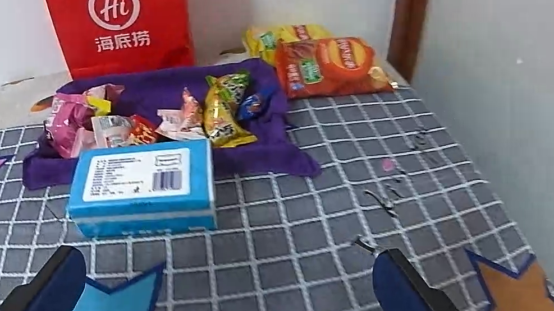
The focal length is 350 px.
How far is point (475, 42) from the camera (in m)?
0.49
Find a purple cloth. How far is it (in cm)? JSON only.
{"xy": [155, 91], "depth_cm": 55.8}
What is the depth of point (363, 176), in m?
0.41
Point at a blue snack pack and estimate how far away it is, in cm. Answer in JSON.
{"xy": [140, 189], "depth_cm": 34.0}
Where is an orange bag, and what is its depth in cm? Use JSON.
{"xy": [339, 65], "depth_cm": 52.5}
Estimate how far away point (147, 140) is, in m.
0.44
